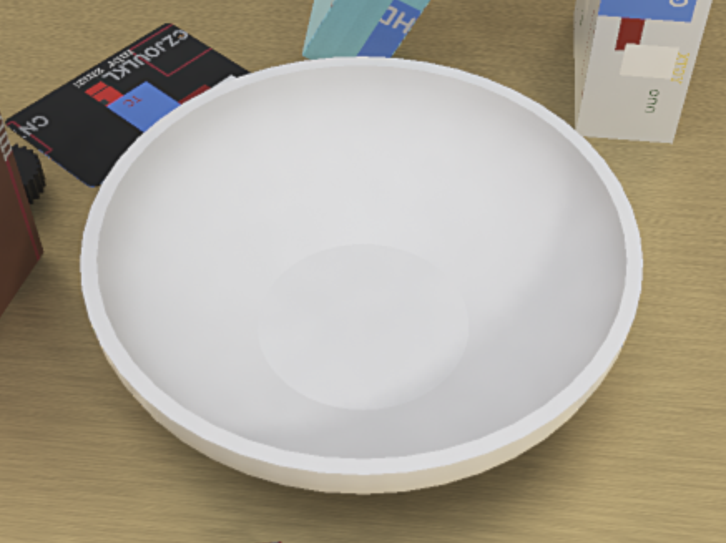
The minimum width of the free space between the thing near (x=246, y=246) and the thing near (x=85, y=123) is 0.05m.
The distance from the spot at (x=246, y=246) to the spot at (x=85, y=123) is 0.10m.
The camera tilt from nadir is 41 deg.
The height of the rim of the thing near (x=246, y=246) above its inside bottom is 0.04m.
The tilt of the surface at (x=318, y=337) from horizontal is 0 deg.
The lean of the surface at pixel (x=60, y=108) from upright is 90 deg.
